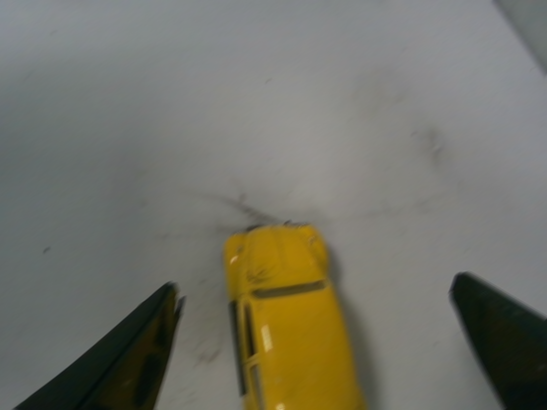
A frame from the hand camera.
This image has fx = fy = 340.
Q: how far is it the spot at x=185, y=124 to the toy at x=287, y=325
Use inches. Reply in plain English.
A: As the crow flies, the spot at x=185, y=124 to the toy at x=287, y=325 is 5.7 inches.
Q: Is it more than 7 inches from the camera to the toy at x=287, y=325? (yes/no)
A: No
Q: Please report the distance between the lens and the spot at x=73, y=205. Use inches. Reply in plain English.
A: The camera is separated from the spot at x=73, y=205 by 7.0 inches.
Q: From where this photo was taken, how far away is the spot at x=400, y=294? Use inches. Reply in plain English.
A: The photo places the spot at x=400, y=294 at a depth of 6.7 inches.
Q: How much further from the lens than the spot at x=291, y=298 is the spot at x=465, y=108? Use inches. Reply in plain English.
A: The camera's distance to the spot at x=465, y=108 is greater than its distance to the spot at x=291, y=298 by 4.5 inches.
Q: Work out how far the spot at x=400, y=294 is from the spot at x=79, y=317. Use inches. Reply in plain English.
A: The actual distance between the spot at x=400, y=294 and the spot at x=79, y=317 is close to 6.0 inches.
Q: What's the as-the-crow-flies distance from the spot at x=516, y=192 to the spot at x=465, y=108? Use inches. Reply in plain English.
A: The segment joining the spot at x=516, y=192 and the spot at x=465, y=108 has a length of 2.8 inches.
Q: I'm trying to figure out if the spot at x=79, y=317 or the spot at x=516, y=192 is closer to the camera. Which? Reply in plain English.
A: From the camera's viewpoint, the closer of the spot at x=79, y=317 and the spot at x=516, y=192 is the spot at x=79, y=317.
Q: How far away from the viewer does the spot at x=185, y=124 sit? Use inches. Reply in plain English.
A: The spot at x=185, y=124 is at a depth of 8.3 inches.
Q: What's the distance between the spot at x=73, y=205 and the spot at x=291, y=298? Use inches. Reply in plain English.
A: The real-world distance between the spot at x=73, y=205 and the spot at x=291, y=298 is approximately 5.0 inches.
